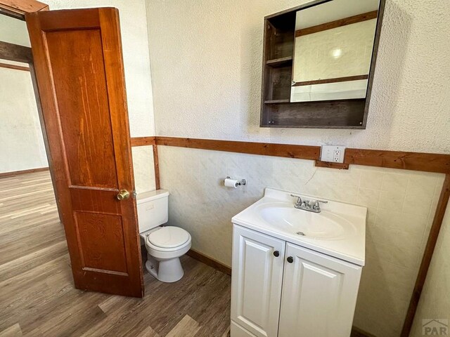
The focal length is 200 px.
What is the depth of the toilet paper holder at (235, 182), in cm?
165.2
